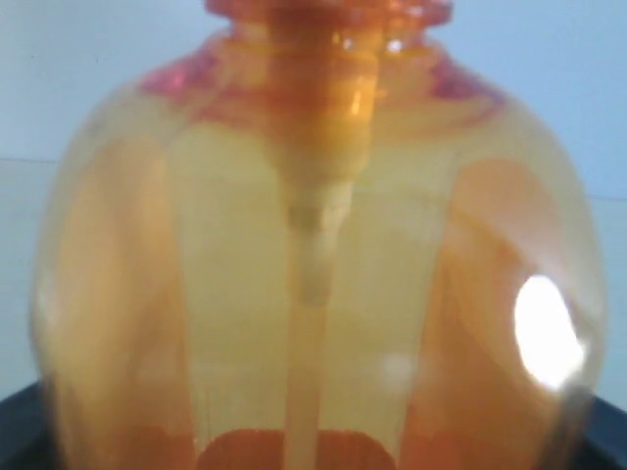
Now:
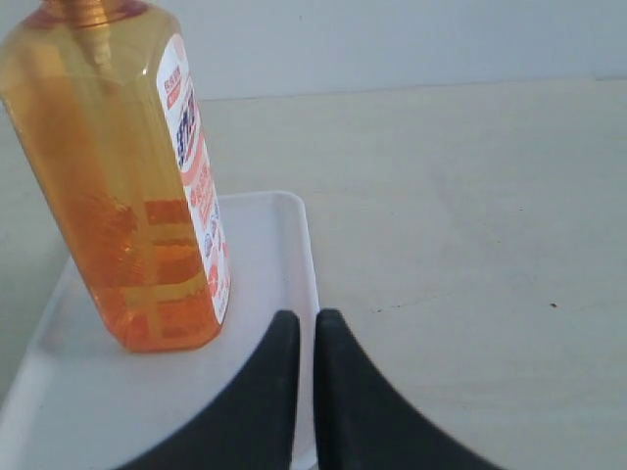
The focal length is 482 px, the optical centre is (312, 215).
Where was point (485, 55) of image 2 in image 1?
out of view
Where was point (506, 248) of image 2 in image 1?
out of view
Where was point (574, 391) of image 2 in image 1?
out of view
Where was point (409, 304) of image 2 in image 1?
out of view
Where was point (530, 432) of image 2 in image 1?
out of view
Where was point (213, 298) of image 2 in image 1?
out of view
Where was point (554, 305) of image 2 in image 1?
out of view
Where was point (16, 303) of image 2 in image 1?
out of view
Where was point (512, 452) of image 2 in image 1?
out of view
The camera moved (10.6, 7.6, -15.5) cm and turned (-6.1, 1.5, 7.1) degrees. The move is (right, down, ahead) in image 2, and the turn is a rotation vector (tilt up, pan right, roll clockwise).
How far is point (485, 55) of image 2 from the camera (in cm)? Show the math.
Match in image 1: out of view, so can't triangulate
Estimated depth ≈ 66.5 cm
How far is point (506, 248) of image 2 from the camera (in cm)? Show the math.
Match in image 1: out of view, so can't triangulate
Estimated depth ≈ 40.3 cm
